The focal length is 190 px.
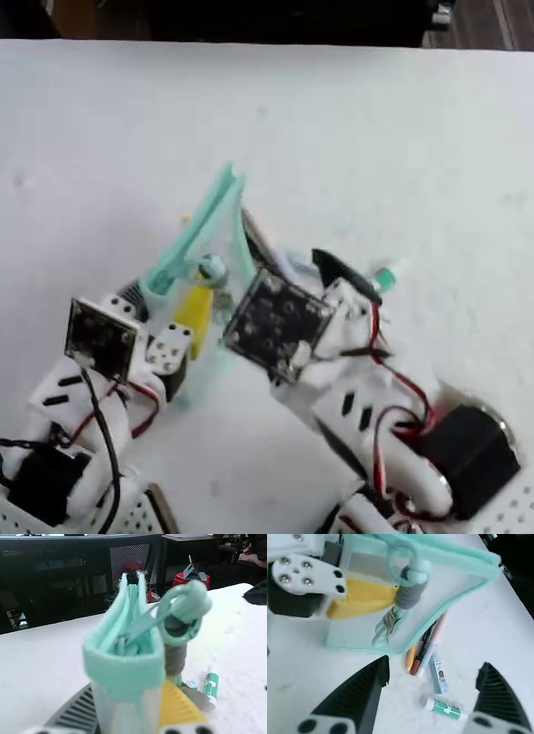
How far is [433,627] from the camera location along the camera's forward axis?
0.347 metres

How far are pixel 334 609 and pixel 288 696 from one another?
0.196 metres

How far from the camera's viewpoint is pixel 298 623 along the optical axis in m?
0.282

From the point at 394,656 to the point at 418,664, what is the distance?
0.138 feet

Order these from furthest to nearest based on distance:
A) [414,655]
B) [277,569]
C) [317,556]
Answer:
[414,655], [317,556], [277,569]

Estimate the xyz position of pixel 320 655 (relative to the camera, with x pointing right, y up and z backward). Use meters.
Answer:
(-0.116, -0.030, -0.278)

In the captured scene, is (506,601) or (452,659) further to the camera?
(506,601)

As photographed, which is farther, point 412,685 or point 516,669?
point 516,669

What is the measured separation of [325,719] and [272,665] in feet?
0.747

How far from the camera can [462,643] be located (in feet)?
1.173

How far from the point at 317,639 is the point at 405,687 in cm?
15.1

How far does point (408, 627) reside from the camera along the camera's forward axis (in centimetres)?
23.6

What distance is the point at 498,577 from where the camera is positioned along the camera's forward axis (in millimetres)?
441

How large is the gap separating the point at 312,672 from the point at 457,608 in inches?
11.02

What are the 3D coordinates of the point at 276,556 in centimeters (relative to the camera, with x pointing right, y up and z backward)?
(-5.6, 3.5, -8.8)

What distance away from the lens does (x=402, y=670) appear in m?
0.306

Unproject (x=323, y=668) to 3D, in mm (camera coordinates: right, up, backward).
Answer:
(-109, -49, -274)

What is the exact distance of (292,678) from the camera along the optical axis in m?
0.259

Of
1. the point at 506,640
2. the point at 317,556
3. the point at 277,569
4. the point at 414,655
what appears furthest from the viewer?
the point at 506,640

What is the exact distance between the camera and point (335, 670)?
278mm

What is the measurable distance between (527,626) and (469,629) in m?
0.159

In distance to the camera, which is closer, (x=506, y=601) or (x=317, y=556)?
(x=317, y=556)

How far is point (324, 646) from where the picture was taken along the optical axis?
0.929ft
